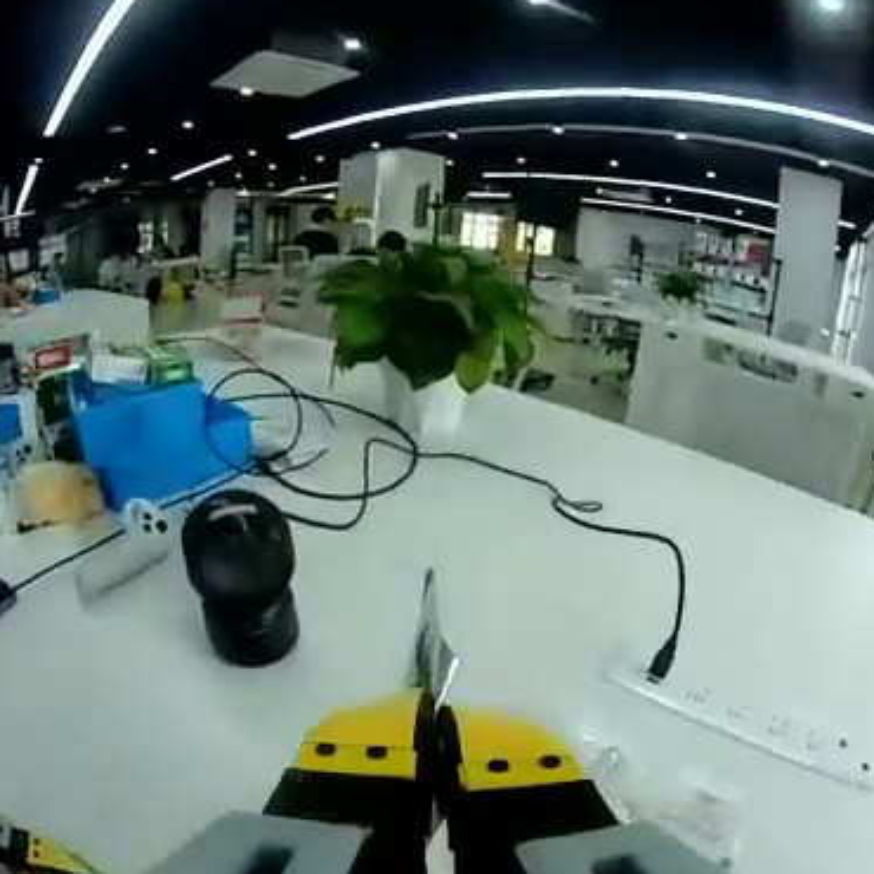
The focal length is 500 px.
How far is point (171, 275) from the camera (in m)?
5.424
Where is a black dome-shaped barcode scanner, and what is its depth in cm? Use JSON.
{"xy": [235, 535], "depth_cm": 32.6}
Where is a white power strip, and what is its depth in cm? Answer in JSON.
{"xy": [818, 747], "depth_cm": 28.8}
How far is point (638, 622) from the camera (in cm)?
44.8
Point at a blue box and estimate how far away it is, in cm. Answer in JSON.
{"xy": [145, 447], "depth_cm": 51.0}
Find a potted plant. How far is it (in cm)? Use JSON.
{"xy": [445, 322], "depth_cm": 68.0}
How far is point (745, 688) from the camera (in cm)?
36.1
